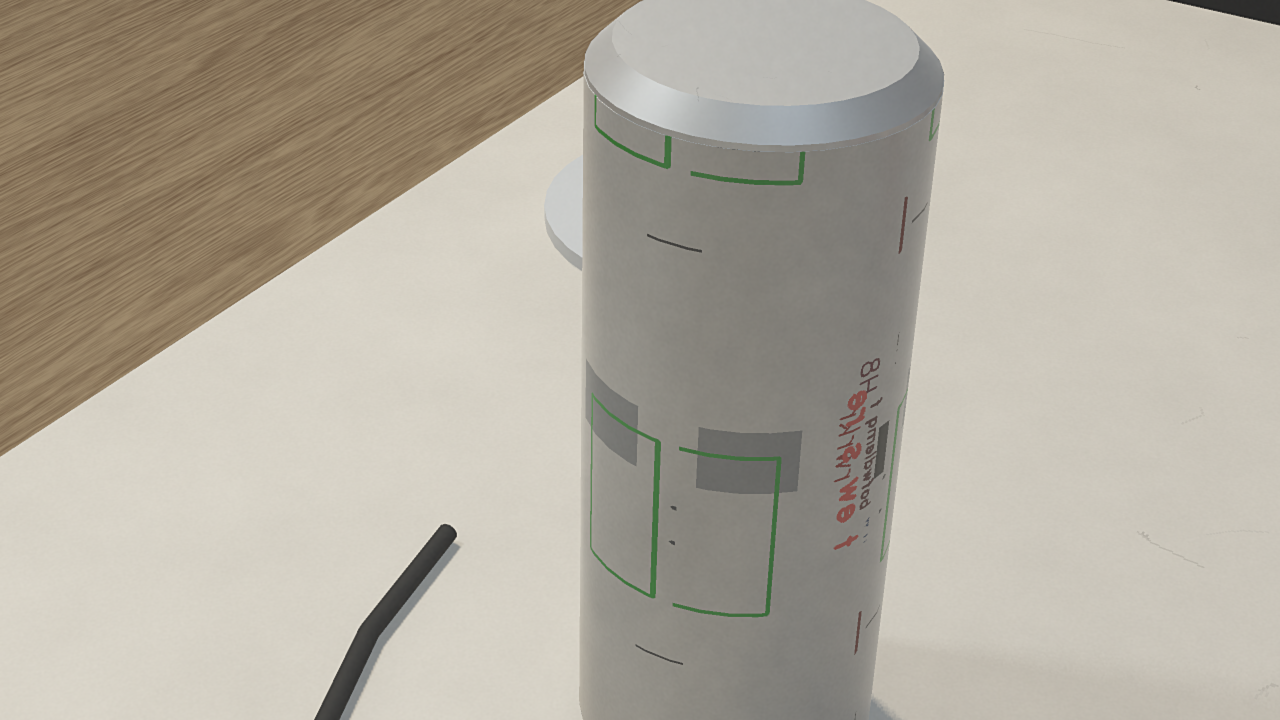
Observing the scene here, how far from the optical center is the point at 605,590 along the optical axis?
1.047 feet

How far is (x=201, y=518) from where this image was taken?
1.312 feet

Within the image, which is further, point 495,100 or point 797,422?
point 495,100

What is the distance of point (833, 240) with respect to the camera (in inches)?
10.69

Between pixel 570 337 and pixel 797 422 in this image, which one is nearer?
pixel 797 422

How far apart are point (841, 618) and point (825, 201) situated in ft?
0.26

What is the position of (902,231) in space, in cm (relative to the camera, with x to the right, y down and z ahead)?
(3.8, -1.9, 27.9)

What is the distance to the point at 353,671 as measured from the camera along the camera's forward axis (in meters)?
0.36

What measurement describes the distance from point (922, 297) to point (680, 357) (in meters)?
0.21

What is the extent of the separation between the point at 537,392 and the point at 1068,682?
141 mm

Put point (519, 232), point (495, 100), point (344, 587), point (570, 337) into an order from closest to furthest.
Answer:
point (344, 587)
point (570, 337)
point (519, 232)
point (495, 100)

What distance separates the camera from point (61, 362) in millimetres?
1690

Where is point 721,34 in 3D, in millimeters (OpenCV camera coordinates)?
(12, -48, 282)

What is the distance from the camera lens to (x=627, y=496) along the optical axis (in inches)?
11.95

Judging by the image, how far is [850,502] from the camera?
0.30 m

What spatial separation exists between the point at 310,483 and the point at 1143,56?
32.7 cm

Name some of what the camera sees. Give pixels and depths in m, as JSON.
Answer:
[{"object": "can", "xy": [746, 350], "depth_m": 0.279}]

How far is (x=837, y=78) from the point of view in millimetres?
270
